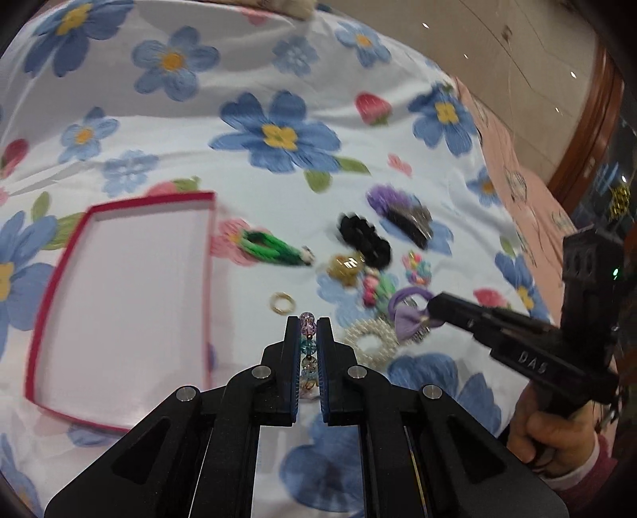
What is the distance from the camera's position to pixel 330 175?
42.9 cm

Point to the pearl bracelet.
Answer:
(368, 342)

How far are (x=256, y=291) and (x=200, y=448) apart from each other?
0.204 m

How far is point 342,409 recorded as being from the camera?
0.063 metres

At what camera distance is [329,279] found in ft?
0.941

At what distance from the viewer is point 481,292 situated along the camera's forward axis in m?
0.337

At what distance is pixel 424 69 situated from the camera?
53.1 centimetres

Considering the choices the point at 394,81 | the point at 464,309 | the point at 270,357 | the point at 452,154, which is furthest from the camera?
the point at 452,154

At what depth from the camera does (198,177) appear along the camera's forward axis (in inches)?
13.62

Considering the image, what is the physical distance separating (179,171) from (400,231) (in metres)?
0.380

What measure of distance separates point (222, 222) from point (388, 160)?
1.508ft

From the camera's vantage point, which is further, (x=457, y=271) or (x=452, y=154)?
(x=452, y=154)

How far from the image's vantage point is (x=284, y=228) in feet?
1.065

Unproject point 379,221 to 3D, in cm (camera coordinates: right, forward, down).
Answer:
(11.7, 38.5, -6.5)

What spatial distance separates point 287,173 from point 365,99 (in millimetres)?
365

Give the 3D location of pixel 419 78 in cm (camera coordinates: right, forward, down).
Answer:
(33.8, 53.3, -55.5)

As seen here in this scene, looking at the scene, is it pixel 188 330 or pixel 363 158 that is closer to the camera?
pixel 188 330

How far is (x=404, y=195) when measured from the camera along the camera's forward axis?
0.416 meters
